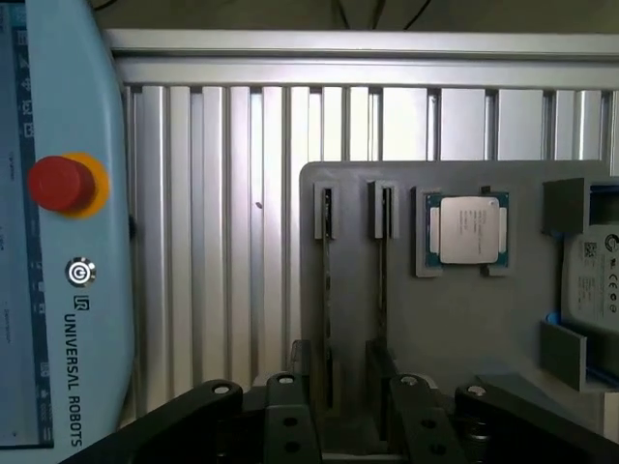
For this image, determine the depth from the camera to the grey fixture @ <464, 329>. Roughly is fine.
The depth is 25 centimeters.
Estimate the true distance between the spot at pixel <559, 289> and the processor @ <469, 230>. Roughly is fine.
I get 8 centimeters.
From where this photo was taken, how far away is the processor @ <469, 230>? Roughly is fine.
Maybe 24 centimeters.
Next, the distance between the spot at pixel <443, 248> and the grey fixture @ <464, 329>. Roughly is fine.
My estimate is 6 centimeters.
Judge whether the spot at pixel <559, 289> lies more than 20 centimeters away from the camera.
Yes.
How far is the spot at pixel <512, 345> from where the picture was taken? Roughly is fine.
Roughly 25 centimeters from the viewpoint.
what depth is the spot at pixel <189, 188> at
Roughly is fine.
The spot at pixel <189, 188> sits about 26 centimeters away.
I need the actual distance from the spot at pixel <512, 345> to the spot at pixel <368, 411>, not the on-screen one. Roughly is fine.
They're about 11 centimeters apart.
